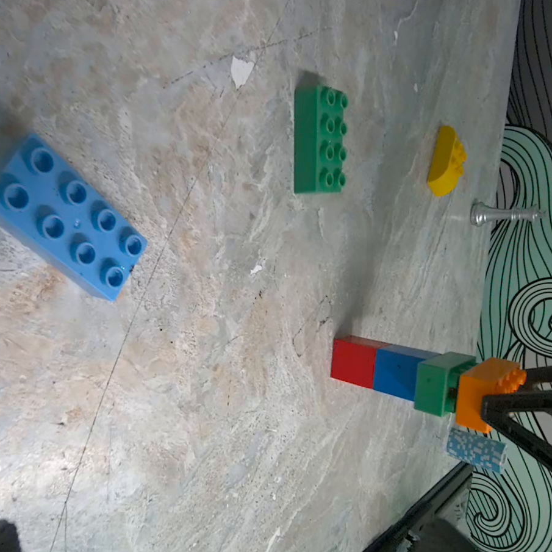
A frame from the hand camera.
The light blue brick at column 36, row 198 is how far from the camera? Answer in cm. approximately 15.6 cm
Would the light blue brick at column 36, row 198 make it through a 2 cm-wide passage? no
